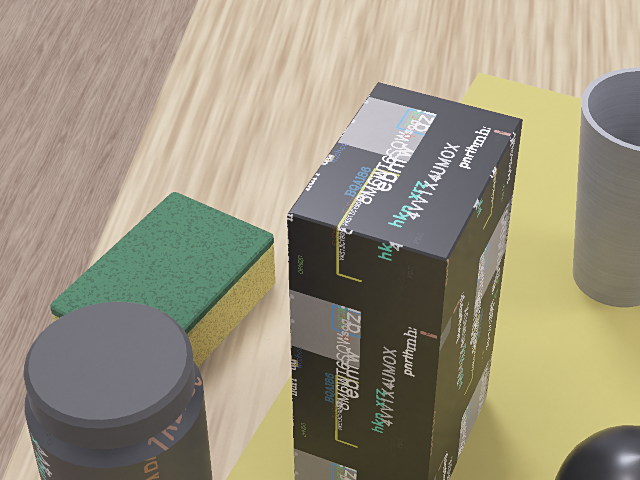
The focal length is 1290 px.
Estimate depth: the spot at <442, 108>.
approx. 512 mm

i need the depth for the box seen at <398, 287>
approx. 468 mm

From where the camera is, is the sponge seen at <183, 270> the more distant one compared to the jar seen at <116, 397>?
yes

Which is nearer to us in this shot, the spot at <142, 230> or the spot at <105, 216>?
the spot at <142, 230>

